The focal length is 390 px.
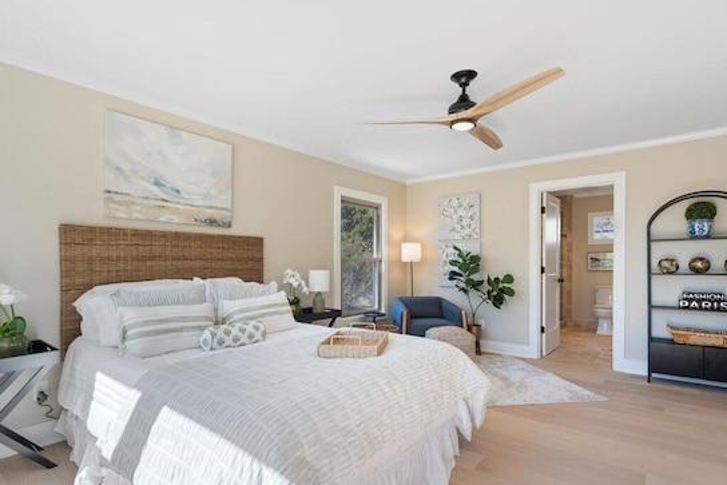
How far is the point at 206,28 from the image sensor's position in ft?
7.13

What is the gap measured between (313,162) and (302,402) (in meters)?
3.42

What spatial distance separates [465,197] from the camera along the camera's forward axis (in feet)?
18.2

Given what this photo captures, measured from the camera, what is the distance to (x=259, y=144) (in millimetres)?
3921

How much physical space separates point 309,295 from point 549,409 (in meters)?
2.56

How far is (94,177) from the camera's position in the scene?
2768mm

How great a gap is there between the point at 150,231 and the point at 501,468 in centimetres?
299

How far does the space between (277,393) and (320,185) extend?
10.9 ft

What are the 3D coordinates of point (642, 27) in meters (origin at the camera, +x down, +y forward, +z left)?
(-1.17, 2.21, -1.52)

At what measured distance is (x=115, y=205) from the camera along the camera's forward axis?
9.39 ft

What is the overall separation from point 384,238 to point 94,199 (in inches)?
143

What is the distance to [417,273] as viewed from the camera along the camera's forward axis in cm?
602

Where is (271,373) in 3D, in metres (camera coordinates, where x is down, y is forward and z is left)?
(0.63, 1.82, 0.44)

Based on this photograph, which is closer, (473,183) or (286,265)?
(286,265)

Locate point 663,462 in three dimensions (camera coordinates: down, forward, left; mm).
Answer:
(1362, 2385, -1846)

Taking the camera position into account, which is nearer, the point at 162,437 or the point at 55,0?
the point at 162,437

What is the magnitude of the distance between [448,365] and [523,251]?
315cm

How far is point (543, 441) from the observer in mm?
2662

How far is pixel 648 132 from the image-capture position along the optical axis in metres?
4.02

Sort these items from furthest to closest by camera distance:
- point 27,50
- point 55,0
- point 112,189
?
1. point 112,189
2. point 27,50
3. point 55,0

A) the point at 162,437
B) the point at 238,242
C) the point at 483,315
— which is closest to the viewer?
the point at 162,437

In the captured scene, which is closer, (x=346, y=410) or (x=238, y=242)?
(x=346, y=410)

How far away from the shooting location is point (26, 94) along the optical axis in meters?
2.50
